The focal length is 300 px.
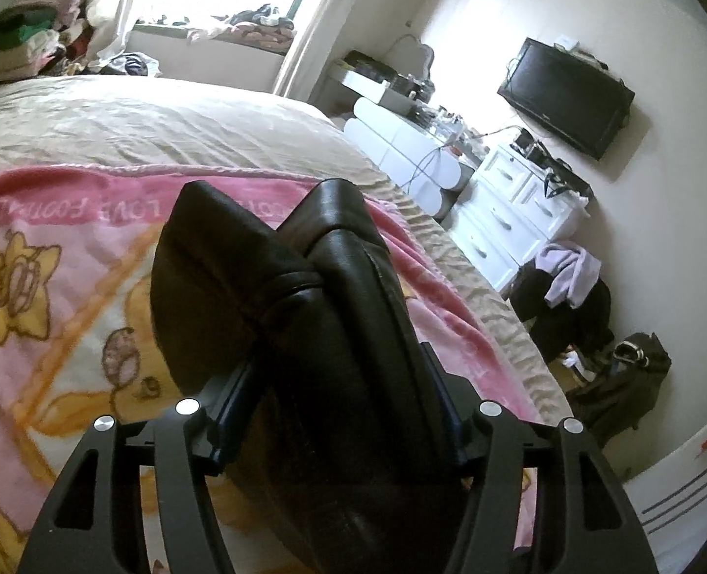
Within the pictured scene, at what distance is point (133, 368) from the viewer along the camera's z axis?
25.1cm

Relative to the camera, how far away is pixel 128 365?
25.0 cm

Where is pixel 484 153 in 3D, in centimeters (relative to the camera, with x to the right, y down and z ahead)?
(73.7, -72.7, 144.5)

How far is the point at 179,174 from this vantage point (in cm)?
50.5

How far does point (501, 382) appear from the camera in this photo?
501 millimetres

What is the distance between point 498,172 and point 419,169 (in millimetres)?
479

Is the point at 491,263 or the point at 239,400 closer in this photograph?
the point at 239,400

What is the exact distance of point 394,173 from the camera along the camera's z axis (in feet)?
5.857

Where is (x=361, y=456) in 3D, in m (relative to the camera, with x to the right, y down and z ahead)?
(0.003, 0.050, 0.080)

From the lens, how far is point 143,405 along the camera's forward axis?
0.764 feet

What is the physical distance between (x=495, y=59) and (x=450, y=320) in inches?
78.62

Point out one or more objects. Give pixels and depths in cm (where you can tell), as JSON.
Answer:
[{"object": "TV", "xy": [569, 96]}, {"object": "black leather garment", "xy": [338, 317], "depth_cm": 9.6}, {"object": "window ledge", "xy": [224, 38]}, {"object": "pink blanket", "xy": [44, 277]}, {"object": "bed", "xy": [152, 121], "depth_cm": 64.3}]

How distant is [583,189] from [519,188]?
0.343m

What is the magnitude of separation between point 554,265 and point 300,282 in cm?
134.1

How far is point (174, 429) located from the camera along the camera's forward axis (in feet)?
0.199

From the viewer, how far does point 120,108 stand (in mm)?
628

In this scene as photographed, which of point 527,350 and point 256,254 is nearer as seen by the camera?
point 256,254

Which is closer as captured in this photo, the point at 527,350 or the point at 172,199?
the point at 172,199
